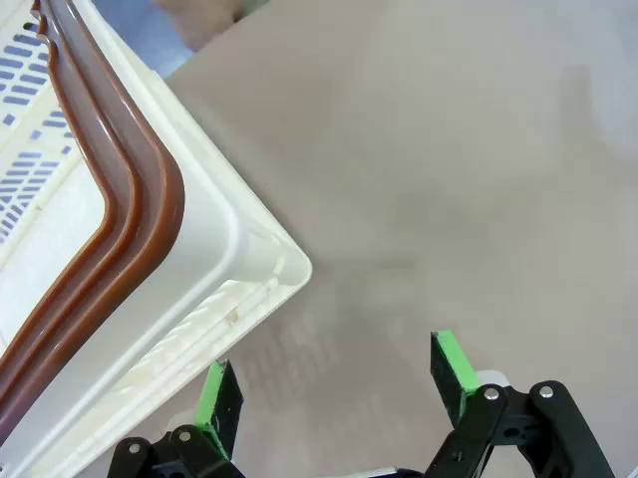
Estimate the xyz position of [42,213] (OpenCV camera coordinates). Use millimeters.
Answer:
(-301, -34, 310)

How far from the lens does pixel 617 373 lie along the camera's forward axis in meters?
0.224

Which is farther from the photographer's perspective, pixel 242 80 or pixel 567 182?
pixel 242 80

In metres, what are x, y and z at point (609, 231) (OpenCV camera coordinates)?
(0.252, -0.012, 0.242)

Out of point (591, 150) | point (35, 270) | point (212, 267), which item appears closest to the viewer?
point (212, 267)

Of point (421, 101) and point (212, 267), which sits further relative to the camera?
point (421, 101)

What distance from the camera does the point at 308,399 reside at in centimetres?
26.1

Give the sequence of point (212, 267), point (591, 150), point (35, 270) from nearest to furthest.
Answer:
point (212, 267)
point (591, 150)
point (35, 270)

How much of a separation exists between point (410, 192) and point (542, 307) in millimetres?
141

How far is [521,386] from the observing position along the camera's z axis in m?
0.238

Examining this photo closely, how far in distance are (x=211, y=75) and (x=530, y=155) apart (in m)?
0.299

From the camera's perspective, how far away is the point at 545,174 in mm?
257

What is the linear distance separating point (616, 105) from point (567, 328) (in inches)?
9.06

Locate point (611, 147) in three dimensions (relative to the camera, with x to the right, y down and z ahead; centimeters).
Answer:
(27.3, -9.1, 25.0)

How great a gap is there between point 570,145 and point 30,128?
0.471 meters

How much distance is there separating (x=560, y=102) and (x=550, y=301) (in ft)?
0.596

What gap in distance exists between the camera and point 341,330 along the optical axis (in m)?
0.265

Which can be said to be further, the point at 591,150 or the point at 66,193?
the point at 66,193

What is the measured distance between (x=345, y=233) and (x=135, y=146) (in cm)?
20.8

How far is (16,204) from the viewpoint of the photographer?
10.67 inches

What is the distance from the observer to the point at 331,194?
0.280 meters

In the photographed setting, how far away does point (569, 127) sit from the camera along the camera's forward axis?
0.259m

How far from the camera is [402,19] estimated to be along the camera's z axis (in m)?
0.294
